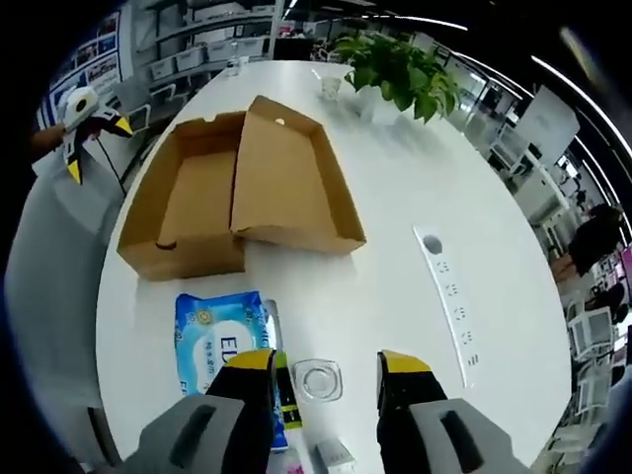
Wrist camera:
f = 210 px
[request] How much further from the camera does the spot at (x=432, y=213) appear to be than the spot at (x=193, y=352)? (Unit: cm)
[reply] 20.4 cm.
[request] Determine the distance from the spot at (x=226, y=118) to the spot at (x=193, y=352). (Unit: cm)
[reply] 39.3 cm.
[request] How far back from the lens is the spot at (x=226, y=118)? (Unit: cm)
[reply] 30.9 cm.
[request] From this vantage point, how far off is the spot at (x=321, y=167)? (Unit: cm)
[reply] 35.1 cm.
